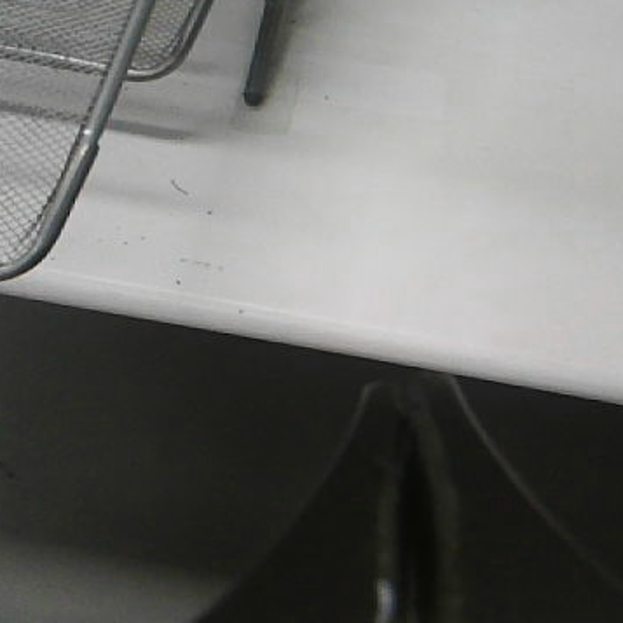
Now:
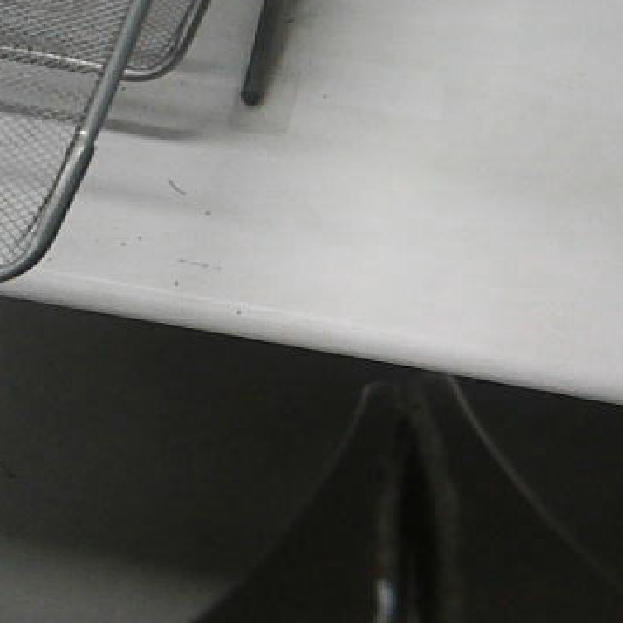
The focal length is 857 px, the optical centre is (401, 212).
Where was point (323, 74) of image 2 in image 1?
[325, 74]
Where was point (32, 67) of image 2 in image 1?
[35, 67]
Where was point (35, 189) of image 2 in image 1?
[39, 188]
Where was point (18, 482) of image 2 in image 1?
[18, 482]
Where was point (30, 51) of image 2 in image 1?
[33, 51]
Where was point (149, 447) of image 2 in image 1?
[149, 447]
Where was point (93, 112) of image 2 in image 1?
[96, 112]
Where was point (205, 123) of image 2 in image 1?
[207, 123]
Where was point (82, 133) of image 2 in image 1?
[86, 133]
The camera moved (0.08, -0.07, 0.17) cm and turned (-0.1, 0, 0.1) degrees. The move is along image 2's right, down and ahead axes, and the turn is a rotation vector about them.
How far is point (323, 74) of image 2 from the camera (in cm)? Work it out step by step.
Match in image 1: (325, 74)
Lens distortion: small
Corrected for the turn = (325, 74) rotated by (0.1, 0, -0.1) degrees = (325, 73)
Disparity in x = 325 - 323 = 2 px, too small to triangulate
Depth ≈ 44.7 cm
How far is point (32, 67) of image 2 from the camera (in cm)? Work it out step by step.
Match in image 1: (35, 67)
Lens distortion: small
Corrected for the turn = (35, 67) rotated by (0.1, 0, -0.1) degrees = (35, 66)
Disparity in x = 35 - 32 = 3 px, too small to triangulate
Depth ≈ 43.9 cm
